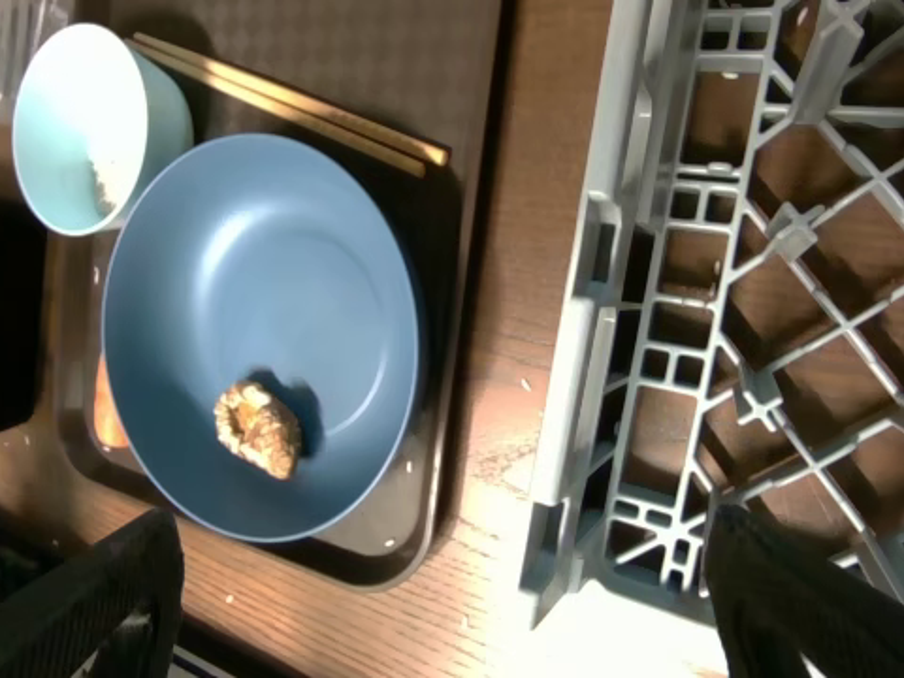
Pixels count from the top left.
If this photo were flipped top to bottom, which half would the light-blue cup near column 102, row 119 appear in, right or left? left
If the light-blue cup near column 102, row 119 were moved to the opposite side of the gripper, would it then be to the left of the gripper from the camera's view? no
